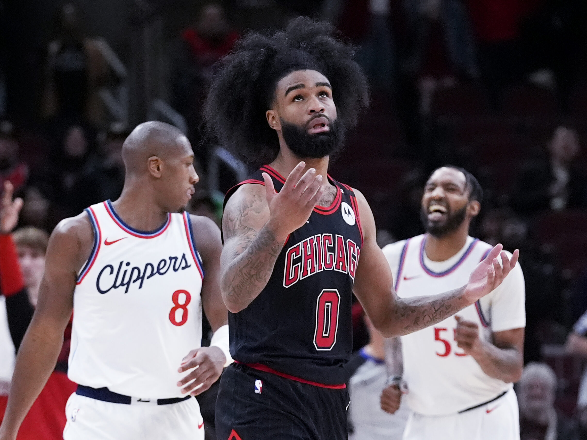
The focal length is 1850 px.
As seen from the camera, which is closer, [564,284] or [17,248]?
[17,248]

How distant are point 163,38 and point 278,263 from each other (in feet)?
63.2

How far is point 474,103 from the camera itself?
26453mm

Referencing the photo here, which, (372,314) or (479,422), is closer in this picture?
(372,314)

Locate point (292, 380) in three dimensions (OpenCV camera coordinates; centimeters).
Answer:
(-1, 64, 738)

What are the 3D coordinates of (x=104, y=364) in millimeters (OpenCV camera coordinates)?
(-866, 661, 8474)

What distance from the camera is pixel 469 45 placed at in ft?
86.0

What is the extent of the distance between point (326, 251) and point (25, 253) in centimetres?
507

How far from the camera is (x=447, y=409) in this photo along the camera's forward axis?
10.4 metres

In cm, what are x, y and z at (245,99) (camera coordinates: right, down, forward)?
(-22, -55, 842)

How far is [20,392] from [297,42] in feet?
6.84

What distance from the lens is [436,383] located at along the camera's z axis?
10.5 m

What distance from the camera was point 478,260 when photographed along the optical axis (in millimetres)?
10798

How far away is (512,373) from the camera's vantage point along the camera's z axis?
998 centimetres

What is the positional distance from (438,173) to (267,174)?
3.98 m

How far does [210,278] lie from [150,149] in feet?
2.28

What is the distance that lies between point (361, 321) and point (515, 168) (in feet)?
30.2

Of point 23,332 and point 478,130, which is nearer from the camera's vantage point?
point 23,332

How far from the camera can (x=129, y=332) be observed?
8.52 metres

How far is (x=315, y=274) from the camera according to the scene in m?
7.43

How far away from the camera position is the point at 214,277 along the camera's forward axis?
8893 mm

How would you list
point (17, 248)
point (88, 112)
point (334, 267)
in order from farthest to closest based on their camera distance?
1. point (88, 112)
2. point (17, 248)
3. point (334, 267)

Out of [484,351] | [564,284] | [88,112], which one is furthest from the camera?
[88,112]
